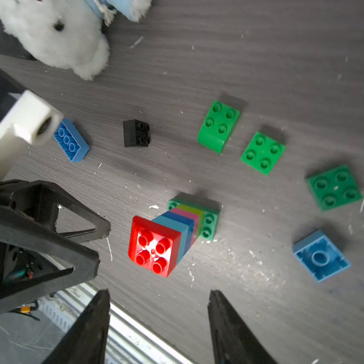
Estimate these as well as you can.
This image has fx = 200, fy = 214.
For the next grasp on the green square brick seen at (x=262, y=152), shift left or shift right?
right

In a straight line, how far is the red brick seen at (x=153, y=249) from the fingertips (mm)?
approx. 74 mm

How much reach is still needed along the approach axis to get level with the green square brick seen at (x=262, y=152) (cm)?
approx. 14 cm

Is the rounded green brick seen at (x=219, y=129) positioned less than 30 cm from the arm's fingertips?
yes

